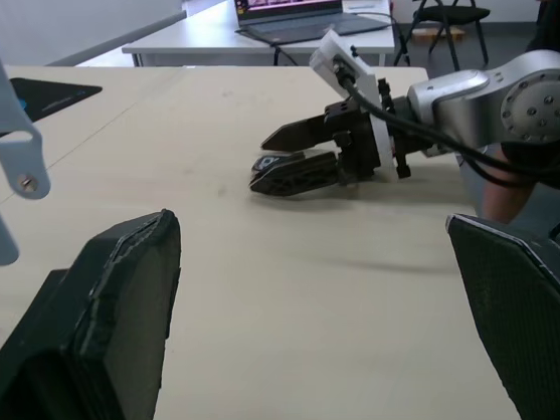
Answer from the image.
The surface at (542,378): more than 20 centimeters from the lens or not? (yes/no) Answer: No
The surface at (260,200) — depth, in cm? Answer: 31.6 centimeters
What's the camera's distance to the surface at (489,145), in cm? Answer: 28.7 centimeters
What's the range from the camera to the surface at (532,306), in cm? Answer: 6.9 centimeters
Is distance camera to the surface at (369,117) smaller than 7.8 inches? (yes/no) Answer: No
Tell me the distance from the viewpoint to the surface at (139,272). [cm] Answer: 6.8 centimeters
